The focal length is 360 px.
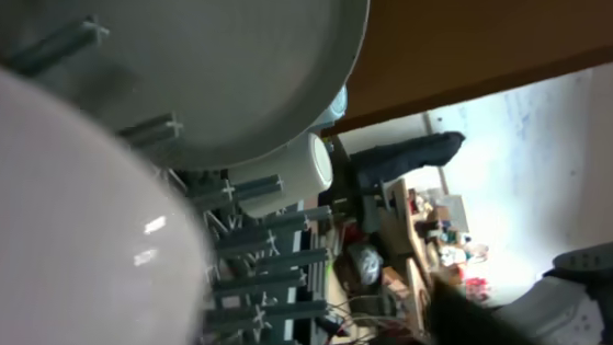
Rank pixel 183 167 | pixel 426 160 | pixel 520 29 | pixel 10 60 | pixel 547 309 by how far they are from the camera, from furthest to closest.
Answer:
pixel 426 160
pixel 520 29
pixel 547 309
pixel 183 167
pixel 10 60

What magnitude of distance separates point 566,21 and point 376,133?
1936 millimetres

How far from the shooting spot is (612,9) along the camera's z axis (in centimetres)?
54.5

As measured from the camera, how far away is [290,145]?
1.066ft

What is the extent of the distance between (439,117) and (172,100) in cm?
242.5

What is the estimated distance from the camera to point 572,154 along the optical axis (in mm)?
2357

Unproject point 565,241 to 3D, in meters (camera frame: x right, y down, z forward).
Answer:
(1.877, 0.500, 2.645)

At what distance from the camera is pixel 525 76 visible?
65.1 cm

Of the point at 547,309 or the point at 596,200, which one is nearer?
the point at 547,309

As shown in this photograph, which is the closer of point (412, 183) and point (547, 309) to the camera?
point (547, 309)

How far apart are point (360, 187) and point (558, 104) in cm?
132.0

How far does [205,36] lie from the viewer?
195 mm

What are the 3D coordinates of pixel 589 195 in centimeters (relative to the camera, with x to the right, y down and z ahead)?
(190.4, 15.4, 245.6)

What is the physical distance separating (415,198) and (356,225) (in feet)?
1.860

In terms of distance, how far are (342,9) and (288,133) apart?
0.078m

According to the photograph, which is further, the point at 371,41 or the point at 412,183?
the point at 412,183

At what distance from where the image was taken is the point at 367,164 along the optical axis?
7.521 feet

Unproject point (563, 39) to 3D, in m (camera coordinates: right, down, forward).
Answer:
(0.420, -0.218, 0.592)

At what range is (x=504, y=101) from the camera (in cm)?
228.5

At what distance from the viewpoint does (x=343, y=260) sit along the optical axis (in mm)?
2691

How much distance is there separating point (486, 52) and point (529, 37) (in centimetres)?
6.4

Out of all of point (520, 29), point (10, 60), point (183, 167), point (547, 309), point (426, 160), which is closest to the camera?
point (10, 60)

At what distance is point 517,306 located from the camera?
1.385 ft
